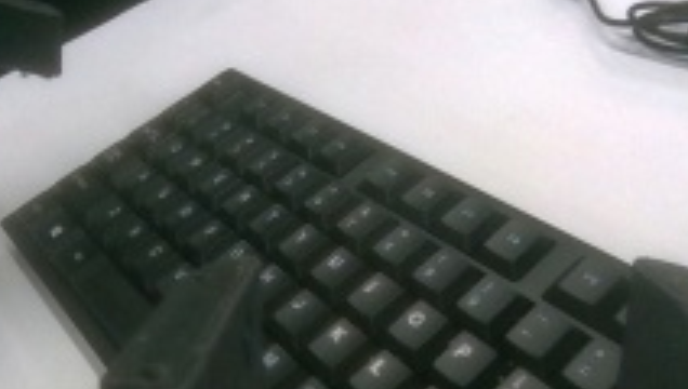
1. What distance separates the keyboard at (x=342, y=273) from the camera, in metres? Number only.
0.223
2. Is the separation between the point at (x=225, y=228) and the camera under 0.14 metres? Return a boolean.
False
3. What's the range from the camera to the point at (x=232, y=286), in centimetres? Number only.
7.8
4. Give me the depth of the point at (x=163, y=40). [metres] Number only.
0.444
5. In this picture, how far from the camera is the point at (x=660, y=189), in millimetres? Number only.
244
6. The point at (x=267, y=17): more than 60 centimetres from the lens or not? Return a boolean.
False
